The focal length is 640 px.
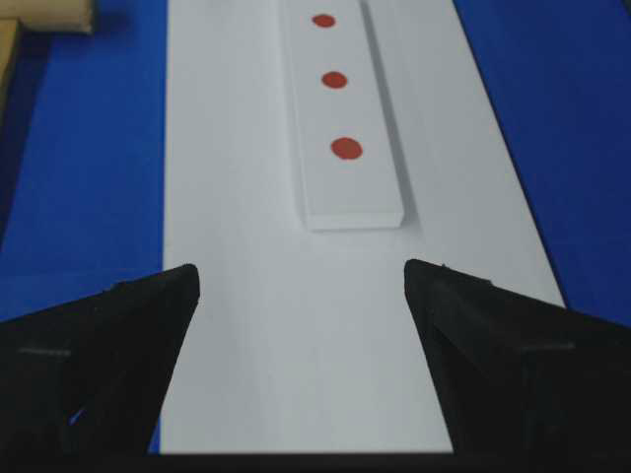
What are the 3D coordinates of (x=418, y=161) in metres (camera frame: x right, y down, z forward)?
(0.071, -0.056, 0.425)

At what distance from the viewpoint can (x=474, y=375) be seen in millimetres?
126

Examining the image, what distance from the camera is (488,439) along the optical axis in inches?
4.83

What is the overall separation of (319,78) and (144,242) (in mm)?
164

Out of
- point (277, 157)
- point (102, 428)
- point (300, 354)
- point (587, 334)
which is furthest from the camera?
point (277, 157)

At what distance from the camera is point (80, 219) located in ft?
1.259

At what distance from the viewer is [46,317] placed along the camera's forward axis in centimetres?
10.2

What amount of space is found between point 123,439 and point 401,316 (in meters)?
0.250

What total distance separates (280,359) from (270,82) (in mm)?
211

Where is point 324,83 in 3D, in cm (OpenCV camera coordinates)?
(0.9, -11.0, 43.4)

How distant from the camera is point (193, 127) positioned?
428mm

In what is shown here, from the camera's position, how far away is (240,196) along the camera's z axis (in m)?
0.399

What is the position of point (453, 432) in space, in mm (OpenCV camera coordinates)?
(30, 39, 136)

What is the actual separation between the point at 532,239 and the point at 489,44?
0.598 ft

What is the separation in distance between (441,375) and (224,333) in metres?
0.222

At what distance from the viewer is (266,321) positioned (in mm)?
352

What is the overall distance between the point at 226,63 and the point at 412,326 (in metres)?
0.237

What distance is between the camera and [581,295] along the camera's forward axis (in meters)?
0.381

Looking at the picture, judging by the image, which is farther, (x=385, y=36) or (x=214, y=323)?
(x=385, y=36)

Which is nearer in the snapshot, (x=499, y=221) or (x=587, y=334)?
(x=587, y=334)

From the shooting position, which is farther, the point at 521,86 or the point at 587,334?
the point at 521,86

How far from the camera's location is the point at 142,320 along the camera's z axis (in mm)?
117

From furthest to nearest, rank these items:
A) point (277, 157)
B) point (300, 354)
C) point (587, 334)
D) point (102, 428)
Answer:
point (277, 157) → point (300, 354) → point (102, 428) → point (587, 334)
